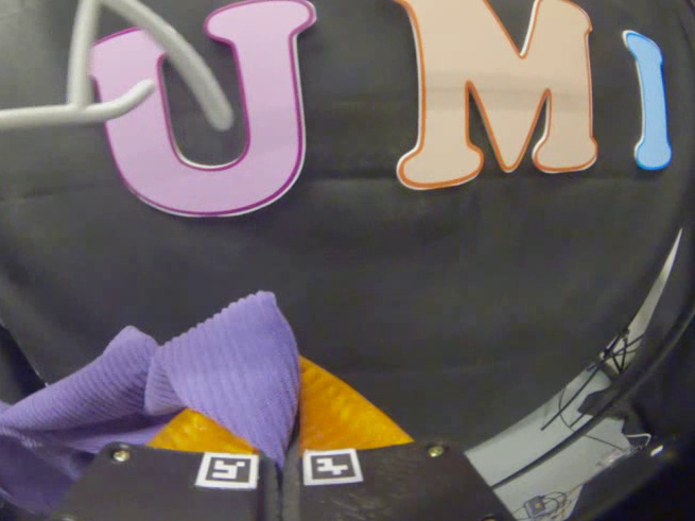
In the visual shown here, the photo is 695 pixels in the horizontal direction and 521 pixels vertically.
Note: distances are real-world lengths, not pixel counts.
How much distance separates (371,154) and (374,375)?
15.44 inches

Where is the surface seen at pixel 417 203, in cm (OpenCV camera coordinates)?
(8.7, -7.6, 40.4)

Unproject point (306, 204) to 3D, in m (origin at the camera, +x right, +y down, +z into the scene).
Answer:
(-0.048, -0.075, 0.392)

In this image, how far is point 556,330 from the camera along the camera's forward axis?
0.566m

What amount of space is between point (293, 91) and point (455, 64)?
0.188m

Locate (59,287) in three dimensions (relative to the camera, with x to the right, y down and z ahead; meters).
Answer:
(-0.410, 0.061, 0.364)

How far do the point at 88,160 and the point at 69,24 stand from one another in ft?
0.803

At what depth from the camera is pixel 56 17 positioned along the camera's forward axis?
8.39 inches

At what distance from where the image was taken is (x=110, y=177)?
0.322 m

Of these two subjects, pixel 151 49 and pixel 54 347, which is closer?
pixel 151 49

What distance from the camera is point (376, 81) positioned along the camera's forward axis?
1.067ft

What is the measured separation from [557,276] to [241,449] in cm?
56.7

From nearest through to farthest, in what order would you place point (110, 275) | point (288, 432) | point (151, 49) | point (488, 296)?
point (288, 432)
point (151, 49)
point (110, 275)
point (488, 296)

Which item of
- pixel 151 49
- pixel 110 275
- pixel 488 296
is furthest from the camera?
pixel 488 296

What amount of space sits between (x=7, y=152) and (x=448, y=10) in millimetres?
594

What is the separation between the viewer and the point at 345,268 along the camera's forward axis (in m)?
0.439

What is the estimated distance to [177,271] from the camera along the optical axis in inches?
15.97

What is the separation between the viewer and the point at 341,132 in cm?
35.4

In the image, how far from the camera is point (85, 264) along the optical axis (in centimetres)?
36.2

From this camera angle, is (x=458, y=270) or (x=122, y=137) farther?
(x=458, y=270)

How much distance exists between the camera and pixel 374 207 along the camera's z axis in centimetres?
40.2

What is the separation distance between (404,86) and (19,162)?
50.5 cm

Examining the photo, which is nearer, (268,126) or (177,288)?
(268,126)
